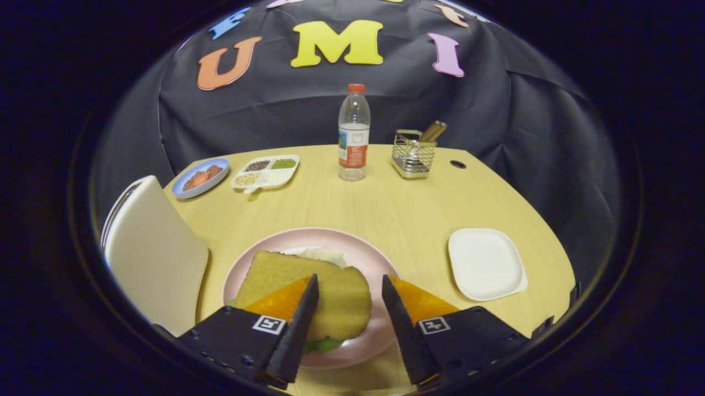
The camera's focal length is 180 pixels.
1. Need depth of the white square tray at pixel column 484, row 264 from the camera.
20.3 centimetres
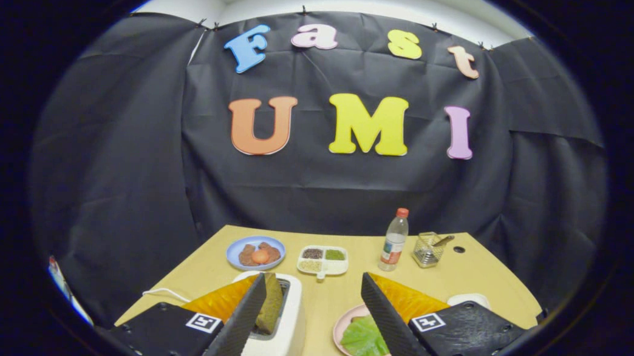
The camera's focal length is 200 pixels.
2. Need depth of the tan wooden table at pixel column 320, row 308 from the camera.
36.8 centimetres
